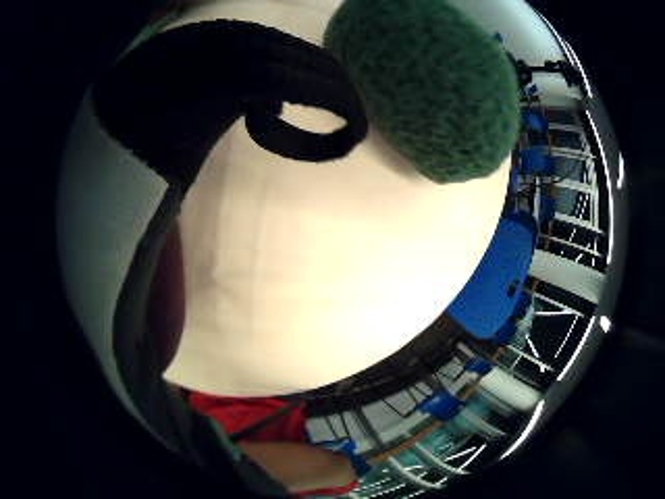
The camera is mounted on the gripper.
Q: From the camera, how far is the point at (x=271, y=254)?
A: About 8.8 centimetres.
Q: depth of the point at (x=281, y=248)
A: About 8.9 centimetres.
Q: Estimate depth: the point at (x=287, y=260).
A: About 9.3 centimetres.
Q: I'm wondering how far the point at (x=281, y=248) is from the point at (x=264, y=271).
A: About 1.8 centimetres.
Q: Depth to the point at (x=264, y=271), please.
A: About 9.0 centimetres.
